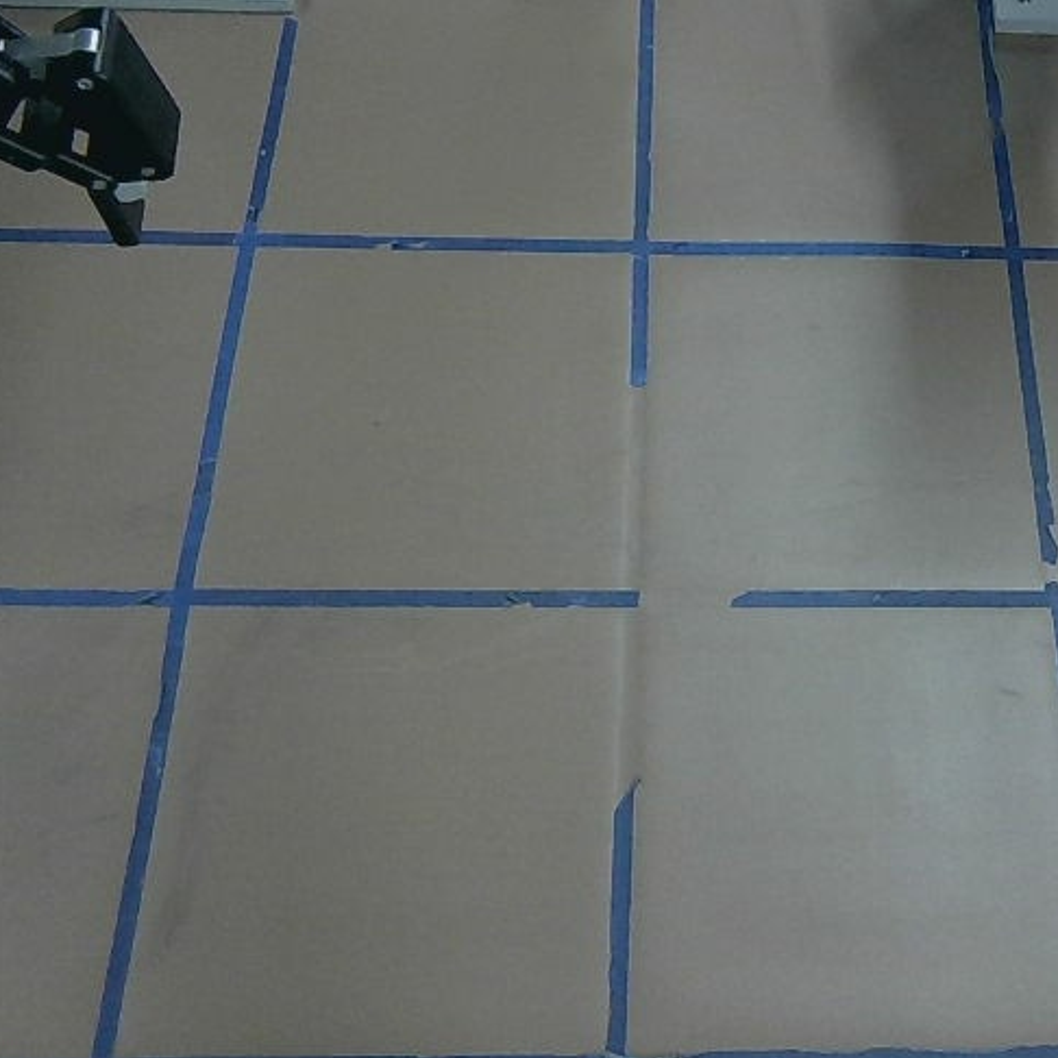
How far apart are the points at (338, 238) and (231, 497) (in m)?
0.185
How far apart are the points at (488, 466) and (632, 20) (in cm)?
35.3
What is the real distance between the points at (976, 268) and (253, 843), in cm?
54.3
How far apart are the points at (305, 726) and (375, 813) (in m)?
0.061
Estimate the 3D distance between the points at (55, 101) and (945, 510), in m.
0.549
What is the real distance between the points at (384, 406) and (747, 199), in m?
0.269
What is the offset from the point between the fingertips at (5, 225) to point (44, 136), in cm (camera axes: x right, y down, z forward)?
4.3, -2.4, -6.1
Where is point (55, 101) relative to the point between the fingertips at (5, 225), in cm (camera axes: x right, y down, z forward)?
5.1, -3.3, -7.0
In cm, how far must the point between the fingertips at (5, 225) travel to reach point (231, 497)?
33.5
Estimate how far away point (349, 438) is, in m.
0.899
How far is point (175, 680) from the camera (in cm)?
81.6
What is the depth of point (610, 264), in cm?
95.9
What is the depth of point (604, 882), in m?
0.774
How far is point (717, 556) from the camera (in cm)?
87.0
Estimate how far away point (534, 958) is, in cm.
75.3
